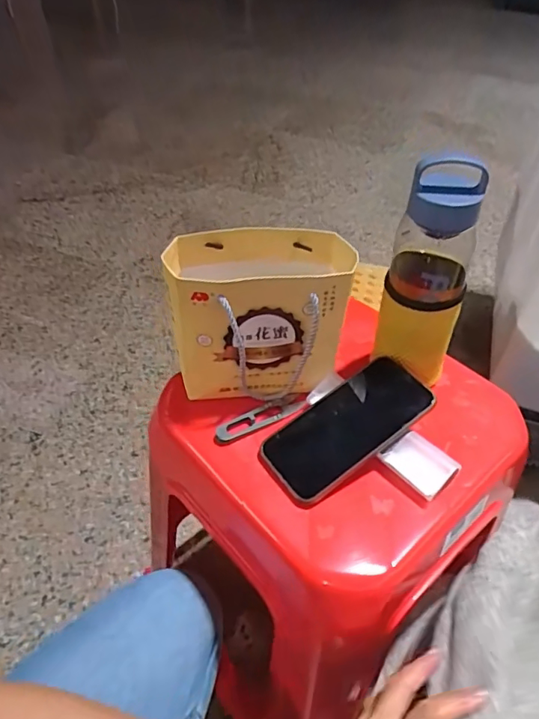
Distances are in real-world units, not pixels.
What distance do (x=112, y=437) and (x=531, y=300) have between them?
0.814 metres

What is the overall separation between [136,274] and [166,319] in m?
0.213

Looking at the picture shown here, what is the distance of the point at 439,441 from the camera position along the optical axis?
1.613 ft

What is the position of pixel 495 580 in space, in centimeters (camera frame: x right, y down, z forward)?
(22.8, 22.2, 50.8)

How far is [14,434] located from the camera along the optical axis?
1.041 m

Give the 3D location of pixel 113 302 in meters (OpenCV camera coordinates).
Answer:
(-0.406, -0.147, 1.342)

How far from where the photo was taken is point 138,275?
142.0 cm

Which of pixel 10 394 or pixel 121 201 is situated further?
pixel 121 201

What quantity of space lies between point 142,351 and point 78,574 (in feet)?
1.740

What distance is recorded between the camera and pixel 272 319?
454 mm

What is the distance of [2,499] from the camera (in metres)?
0.944

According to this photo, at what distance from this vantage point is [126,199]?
1.627m

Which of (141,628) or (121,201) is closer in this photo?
(141,628)

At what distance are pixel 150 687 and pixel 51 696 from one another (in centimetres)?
13.8

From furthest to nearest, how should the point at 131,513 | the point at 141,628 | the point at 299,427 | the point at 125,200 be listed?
the point at 125,200
the point at 131,513
the point at 299,427
the point at 141,628

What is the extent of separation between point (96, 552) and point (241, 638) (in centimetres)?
28.9

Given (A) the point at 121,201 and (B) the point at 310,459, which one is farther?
(A) the point at 121,201

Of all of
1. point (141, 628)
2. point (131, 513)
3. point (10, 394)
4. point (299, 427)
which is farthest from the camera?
point (10, 394)

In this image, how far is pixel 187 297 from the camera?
43.1cm

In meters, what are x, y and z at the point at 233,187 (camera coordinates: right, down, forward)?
(-0.124, -0.591, 1.766)

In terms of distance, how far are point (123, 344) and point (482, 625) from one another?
100.5cm

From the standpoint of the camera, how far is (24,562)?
875 millimetres

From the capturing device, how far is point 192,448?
0.483 metres
